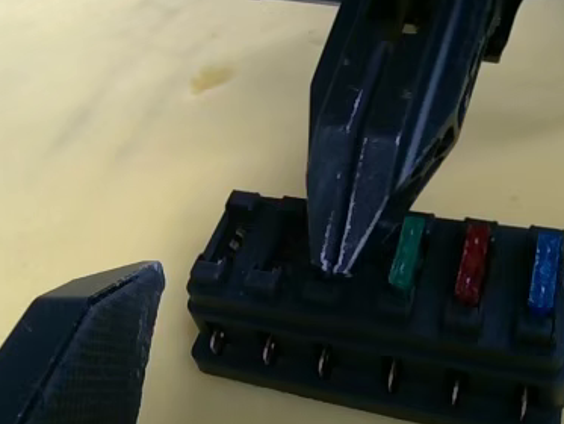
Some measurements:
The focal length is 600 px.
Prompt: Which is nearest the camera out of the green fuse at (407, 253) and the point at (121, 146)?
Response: It looks like the green fuse at (407, 253) is nearer.

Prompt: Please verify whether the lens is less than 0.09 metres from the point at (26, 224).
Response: no

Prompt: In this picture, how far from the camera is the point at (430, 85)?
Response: The depth is 0.126 metres.

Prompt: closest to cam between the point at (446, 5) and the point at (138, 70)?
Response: Going with the point at (446, 5).

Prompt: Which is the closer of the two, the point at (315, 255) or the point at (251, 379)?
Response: I'd say the point at (315, 255).

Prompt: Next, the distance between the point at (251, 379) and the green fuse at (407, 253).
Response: It's about 0.055 metres.

